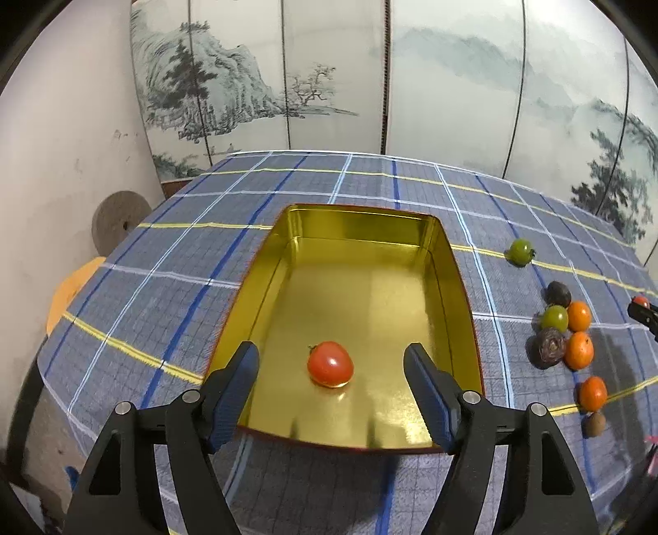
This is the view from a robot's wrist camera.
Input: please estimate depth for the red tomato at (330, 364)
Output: Somewhere near 6.5 in.
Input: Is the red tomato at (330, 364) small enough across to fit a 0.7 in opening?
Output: No.
